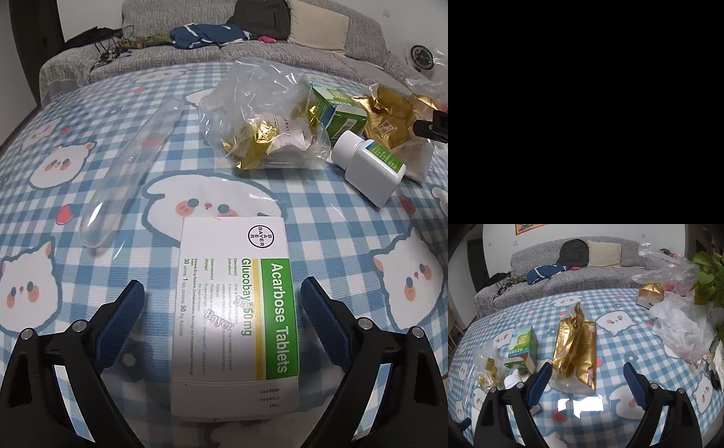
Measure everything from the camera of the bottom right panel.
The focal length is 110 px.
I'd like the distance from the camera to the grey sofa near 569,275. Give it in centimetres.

78.7 centimetres.

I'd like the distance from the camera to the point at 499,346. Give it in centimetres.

22.3 centimetres.

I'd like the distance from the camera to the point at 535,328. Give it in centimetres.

26.4 centimetres.

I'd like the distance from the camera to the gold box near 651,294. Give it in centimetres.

27.4 centimetres.

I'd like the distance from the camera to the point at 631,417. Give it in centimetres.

11.8 centimetres.

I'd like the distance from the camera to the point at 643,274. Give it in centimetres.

28.7 centimetres.

